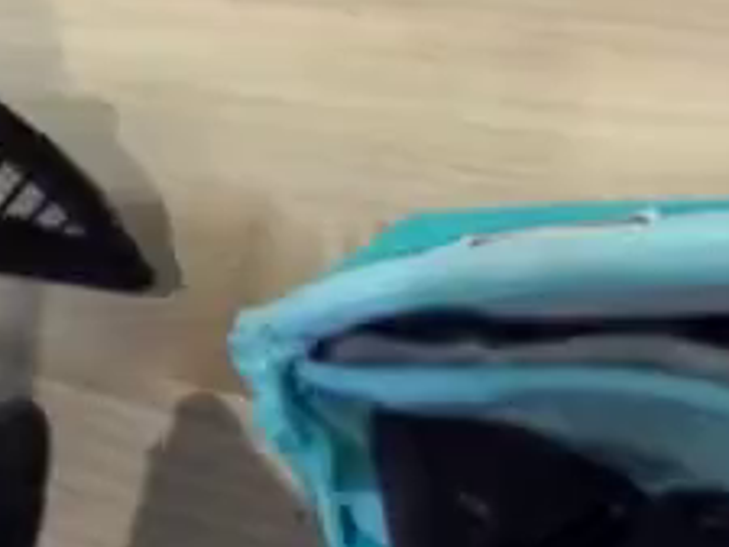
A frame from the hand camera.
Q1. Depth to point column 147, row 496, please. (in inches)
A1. Around 10.7 inches.

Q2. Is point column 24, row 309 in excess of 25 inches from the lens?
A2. No.

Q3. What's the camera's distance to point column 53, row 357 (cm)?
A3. Around 28.3 centimetres.

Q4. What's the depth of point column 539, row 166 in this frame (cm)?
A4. Around 26.1 centimetres.

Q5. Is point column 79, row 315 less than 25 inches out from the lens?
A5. Yes.

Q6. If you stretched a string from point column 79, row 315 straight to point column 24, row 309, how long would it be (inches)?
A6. Around 0.6 inches.

